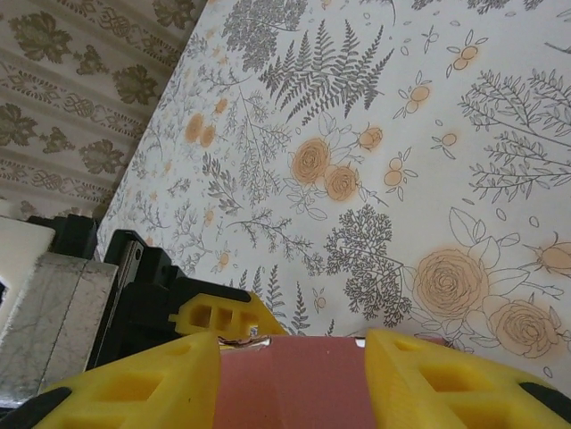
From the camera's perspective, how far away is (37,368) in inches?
3.57

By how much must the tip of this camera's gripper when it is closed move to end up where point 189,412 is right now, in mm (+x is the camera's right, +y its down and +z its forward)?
(-21, 3, -26)

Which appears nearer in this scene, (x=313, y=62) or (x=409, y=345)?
(x=409, y=345)

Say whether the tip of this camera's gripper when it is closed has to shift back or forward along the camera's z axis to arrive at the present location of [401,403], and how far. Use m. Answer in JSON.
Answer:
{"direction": "back", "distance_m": 0.026}

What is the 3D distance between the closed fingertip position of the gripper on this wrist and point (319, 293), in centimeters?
16.8

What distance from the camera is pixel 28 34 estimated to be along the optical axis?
481 millimetres

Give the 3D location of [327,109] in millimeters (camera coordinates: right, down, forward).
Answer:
(34, -89, 295)

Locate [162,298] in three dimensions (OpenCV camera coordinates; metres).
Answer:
(-0.059, 0.040, 0.162)

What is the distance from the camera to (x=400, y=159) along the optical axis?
239mm

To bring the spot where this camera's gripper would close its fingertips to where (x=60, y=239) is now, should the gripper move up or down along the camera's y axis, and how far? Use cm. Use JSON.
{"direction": "up", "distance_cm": 2.7}

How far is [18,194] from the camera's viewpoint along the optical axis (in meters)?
0.572

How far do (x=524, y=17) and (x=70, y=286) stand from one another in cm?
26.7

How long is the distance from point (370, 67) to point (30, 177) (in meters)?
0.576

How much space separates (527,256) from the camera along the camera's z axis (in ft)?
0.580

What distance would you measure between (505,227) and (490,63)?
103 mm

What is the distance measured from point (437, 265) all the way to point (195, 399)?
6.78 inches

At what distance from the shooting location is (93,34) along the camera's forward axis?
521 millimetres

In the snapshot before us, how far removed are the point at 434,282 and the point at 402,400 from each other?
0.153 m

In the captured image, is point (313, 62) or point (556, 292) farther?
point (313, 62)

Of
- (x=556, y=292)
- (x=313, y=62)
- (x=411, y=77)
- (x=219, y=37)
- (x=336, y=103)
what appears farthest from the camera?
(x=219, y=37)

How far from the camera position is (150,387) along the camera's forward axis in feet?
0.237

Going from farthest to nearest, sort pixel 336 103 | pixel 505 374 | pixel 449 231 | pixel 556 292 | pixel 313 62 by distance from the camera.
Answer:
pixel 313 62 > pixel 336 103 > pixel 449 231 > pixel 556 292 > pixel 505 374

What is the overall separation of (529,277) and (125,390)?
0.613ft

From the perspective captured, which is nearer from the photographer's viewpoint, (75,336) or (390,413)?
(390,413)

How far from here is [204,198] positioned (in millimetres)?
393

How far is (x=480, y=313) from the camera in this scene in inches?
7.29

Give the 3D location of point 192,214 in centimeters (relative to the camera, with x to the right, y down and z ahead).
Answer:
(-11.1, 0.0, 40.4)
